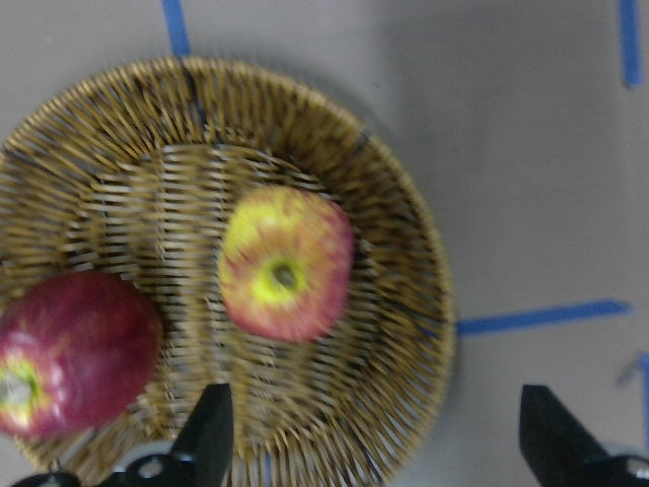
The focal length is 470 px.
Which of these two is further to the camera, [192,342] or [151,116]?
[192,342]

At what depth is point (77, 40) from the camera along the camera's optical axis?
253mm

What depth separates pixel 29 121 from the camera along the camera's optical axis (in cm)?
22.0

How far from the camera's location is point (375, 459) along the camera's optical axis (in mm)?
252

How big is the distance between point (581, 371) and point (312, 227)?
19.3 cm

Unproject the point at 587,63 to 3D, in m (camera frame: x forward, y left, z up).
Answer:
(0.252, -0.140, 0.097)

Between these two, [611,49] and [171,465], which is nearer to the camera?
[171,465]

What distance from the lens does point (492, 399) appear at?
0.281 metres

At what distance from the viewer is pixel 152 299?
267mm

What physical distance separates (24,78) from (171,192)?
4.01 inches

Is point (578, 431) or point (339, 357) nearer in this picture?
point (578, 431)

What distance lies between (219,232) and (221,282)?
5.4 cm

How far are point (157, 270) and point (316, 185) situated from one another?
102 millimetres

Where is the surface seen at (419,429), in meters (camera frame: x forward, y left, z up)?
(0.242, -0.047, -0.096)

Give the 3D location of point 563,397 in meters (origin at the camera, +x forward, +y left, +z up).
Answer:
(0.281, -0.141, -0.093)

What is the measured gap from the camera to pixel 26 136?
0.733 feet

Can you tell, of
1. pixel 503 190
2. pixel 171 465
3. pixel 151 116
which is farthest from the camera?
pixel 503 190

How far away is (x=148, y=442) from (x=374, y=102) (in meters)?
0.235

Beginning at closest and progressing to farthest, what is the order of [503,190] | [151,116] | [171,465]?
1. [171,465]
2. [151,116]
3. [503,190]

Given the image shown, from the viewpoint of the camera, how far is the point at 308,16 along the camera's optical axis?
9.84 inches

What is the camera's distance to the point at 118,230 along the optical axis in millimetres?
261

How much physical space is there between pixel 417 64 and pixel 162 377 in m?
0.228

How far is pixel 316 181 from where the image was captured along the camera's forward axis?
0.835ft
